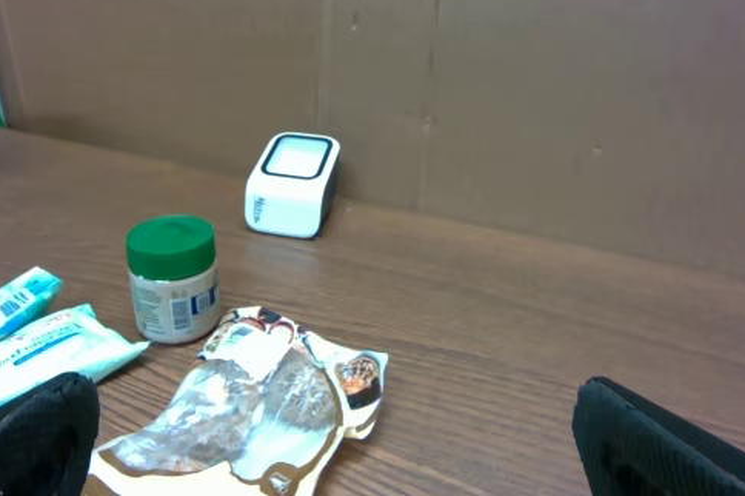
### Poking the jar so it moves toward the image's vertical centre line: right or left side?
left

### As the wrist camera sees it, which direction, left or right, brings the gripper toward contact with the jar?
left

